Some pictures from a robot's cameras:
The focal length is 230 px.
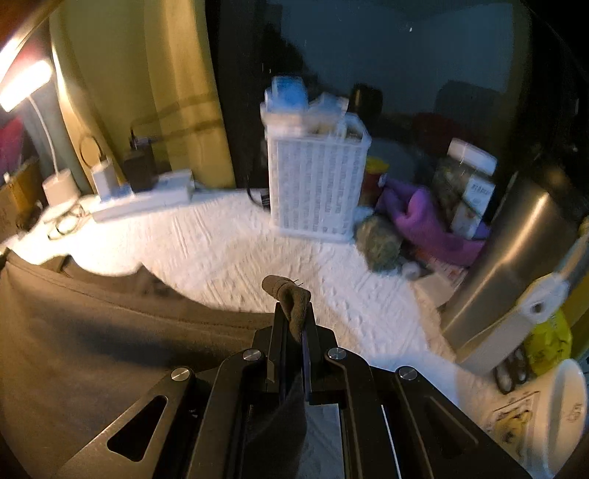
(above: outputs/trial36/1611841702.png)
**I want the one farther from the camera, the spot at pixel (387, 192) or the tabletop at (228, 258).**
spot at pixel (387, 192)

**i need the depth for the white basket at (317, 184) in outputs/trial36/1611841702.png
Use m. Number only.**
0.211

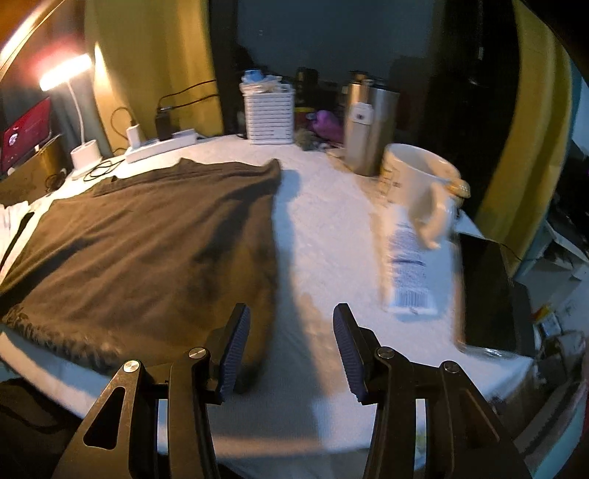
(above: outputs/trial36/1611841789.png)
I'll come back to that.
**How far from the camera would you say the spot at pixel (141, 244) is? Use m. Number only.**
0.217

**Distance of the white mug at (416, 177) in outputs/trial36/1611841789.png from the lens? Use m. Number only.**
0.210

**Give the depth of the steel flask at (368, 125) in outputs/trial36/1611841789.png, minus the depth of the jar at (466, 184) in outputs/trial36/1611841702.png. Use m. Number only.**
0.084

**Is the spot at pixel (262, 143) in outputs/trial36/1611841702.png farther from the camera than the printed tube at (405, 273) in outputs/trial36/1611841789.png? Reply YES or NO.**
YES.

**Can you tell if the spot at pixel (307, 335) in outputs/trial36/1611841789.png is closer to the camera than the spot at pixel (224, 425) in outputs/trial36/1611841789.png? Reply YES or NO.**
NO.

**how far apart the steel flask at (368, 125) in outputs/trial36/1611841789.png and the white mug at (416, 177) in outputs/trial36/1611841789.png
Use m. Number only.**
0.118

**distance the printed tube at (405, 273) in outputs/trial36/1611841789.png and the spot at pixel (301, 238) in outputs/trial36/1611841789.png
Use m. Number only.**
0.112

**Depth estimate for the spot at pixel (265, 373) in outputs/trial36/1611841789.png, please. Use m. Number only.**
0.144

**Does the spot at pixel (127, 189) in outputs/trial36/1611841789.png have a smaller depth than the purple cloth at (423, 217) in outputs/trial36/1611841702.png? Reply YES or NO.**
NO.

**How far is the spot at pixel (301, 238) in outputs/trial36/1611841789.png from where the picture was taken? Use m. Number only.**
0.241

